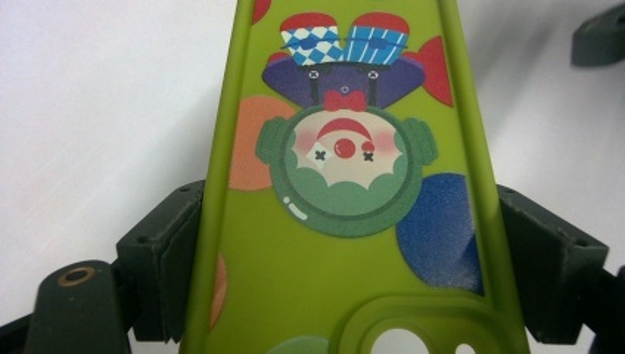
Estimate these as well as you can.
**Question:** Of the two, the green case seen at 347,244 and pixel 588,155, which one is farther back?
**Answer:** Pixel 588,155 is deeper.

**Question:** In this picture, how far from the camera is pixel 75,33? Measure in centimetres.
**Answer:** Roughly 20 cm from the viewpoint.

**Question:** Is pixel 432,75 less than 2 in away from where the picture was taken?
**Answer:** No

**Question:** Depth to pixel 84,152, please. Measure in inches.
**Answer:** The camera is 7 in from pixel 84,152.

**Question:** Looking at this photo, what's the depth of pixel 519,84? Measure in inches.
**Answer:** About 8 in from the camera.

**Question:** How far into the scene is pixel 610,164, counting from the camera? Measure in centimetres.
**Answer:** Close to 19 cm.

